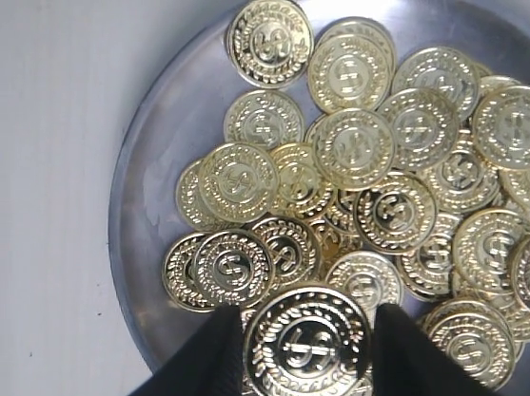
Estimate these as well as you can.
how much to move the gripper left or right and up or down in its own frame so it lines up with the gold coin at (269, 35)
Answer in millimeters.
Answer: 14 millimeters left, 73 millimeters up
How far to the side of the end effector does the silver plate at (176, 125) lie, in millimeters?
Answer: 53 millimeters left
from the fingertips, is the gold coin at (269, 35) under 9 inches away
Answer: yes
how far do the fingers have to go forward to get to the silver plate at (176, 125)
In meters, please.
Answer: 0.095 meters
